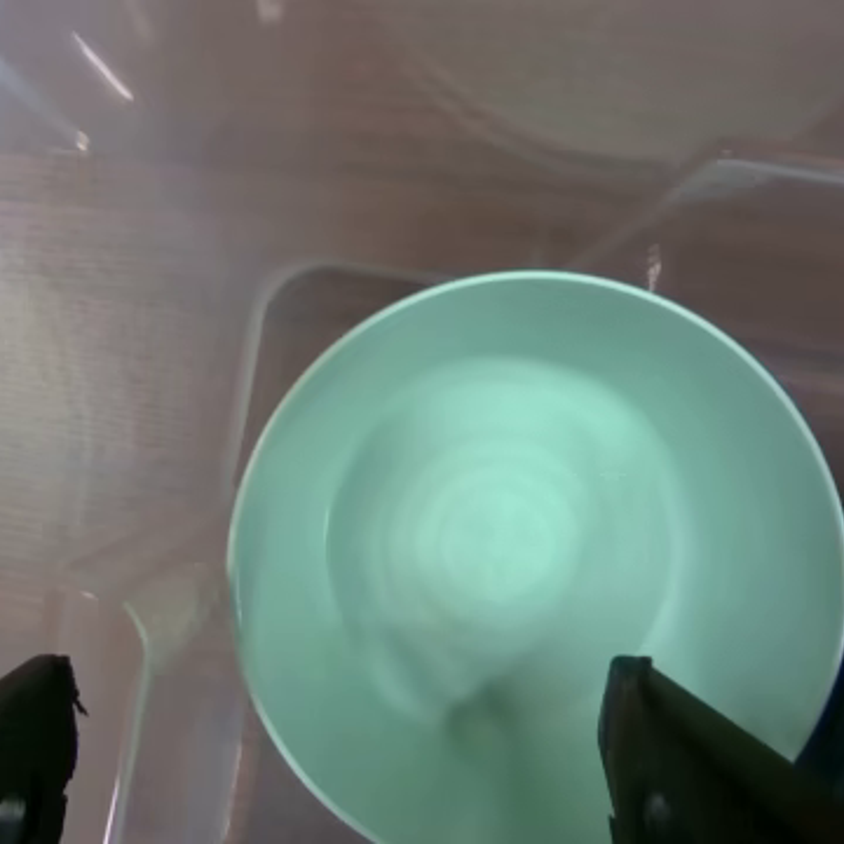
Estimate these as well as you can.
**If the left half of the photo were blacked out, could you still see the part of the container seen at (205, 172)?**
no

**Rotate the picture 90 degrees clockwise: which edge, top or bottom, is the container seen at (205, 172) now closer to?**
top

